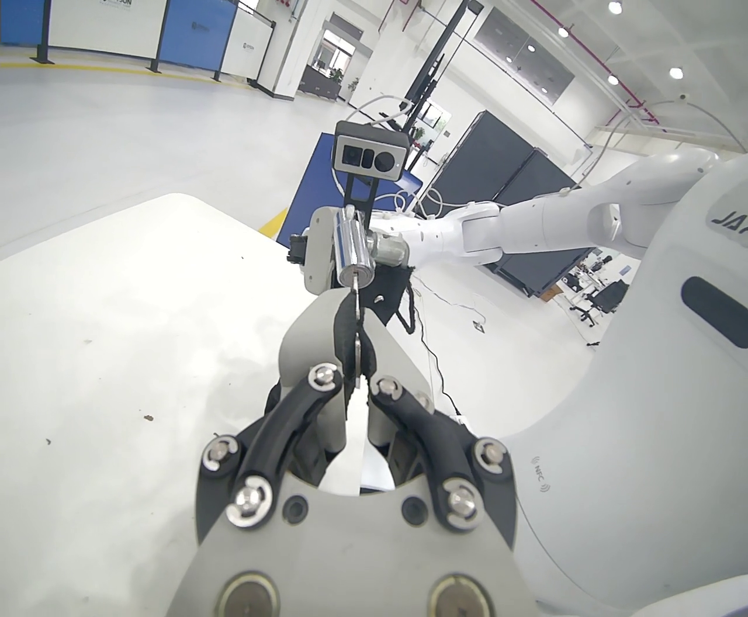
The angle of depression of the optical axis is 30 deg.
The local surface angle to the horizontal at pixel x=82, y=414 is 0 deg.
